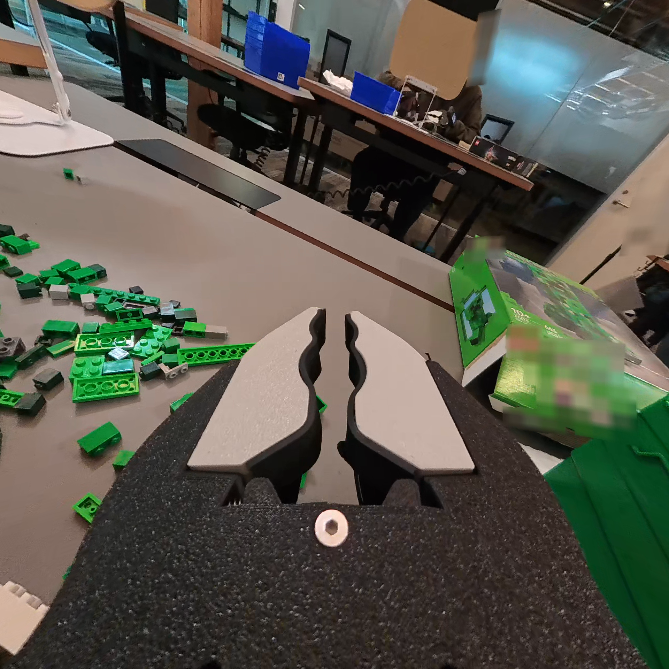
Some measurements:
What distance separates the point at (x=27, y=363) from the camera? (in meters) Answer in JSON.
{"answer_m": 0.173}
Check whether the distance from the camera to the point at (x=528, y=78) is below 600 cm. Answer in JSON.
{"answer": true}
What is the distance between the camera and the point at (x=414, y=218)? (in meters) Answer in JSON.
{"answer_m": 2.043}
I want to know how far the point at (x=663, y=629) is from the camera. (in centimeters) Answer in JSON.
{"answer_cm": 12.9}
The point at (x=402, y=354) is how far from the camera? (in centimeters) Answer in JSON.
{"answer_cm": 9.7}
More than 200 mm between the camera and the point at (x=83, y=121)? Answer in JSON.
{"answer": true}
